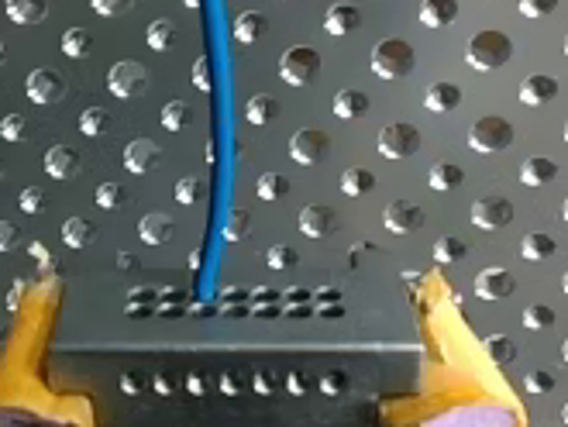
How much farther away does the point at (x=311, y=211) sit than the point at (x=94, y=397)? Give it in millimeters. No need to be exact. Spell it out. one hundred thirty-five millimetres
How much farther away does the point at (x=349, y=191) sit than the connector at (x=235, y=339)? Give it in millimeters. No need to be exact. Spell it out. one hundred thirty-one millimetres
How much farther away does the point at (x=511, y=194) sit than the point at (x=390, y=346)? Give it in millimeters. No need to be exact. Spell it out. one hundred twenty-six millimetres
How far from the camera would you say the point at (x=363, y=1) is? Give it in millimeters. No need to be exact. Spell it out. two hundred twenty-one millimetres
